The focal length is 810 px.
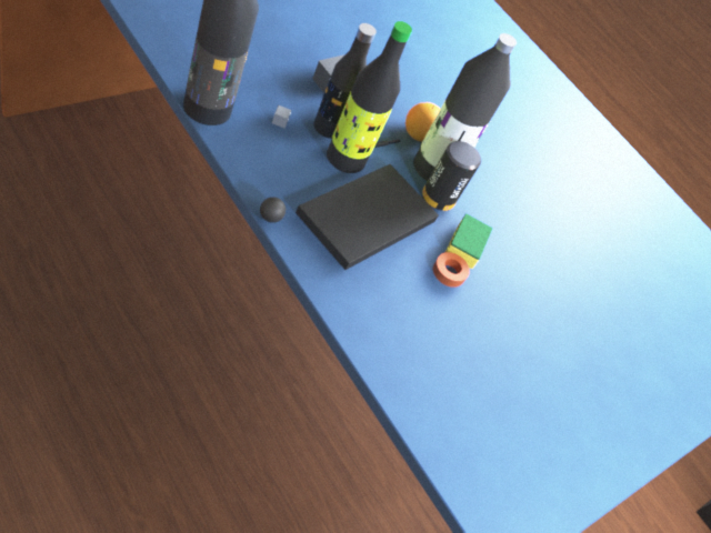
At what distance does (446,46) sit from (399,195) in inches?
20.52

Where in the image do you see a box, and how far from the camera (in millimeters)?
(367, 215), 1397 millimeters

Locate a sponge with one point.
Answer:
(470, 240)

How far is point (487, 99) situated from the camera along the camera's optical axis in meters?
1.363

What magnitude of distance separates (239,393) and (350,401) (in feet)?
0.995

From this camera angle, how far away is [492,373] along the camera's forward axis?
130.9cm

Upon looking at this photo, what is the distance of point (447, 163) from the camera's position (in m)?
1.412

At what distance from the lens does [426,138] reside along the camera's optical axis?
1497 millimetres

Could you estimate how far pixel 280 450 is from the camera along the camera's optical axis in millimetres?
2043

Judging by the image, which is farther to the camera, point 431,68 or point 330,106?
point 431,68

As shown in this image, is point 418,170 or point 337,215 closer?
point 337,215

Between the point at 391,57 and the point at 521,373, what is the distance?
1.813 feet

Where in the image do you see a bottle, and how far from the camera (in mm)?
(369,106), 1348 mm

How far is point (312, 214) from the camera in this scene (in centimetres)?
136.0

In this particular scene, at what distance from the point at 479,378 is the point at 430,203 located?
352mm

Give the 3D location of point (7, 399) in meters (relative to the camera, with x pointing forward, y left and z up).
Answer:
(1.901, 0.823, -0.314)

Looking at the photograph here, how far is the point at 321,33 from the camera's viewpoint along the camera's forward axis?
169.1cm

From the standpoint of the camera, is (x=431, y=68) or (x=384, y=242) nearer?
(x=384, y=242)

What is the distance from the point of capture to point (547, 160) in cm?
167.6

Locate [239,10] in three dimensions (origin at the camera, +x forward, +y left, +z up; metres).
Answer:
(1.257, 0.180, 0.398)
